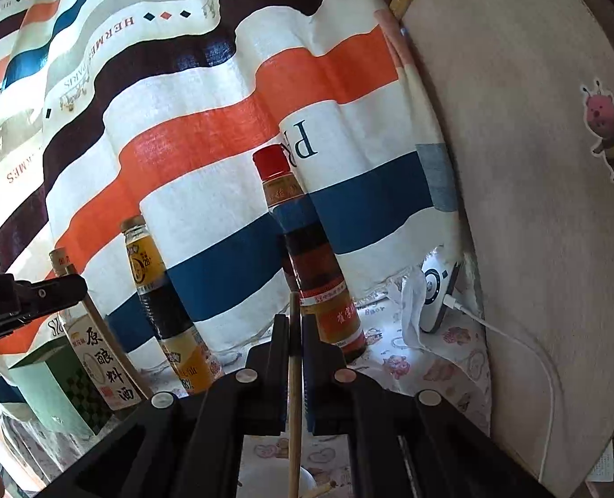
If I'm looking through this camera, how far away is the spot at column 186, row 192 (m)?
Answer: 0.249 m, roughly.
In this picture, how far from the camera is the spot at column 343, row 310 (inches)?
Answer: About 11.4 in.
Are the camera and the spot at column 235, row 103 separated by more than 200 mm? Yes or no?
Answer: yes
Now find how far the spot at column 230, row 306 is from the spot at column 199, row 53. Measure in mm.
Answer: 315 mm or so.
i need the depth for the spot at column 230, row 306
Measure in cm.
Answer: It's about 26.8 cm away.
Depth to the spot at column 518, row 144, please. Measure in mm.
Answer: Its depth is about 136 mm.
